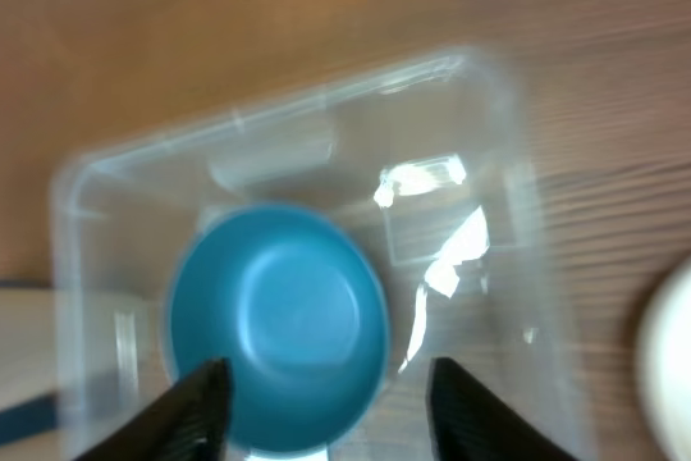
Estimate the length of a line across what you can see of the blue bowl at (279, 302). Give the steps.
True size: about 17.2 cm
Edge pixels: (202, 238), (359, 419)
Apparent size = sqrt((359 - 202)^2 + (419 - 238)^2) = 240 px
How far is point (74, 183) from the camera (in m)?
0.278
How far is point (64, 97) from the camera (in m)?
0.488
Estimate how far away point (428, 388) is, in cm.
31.0
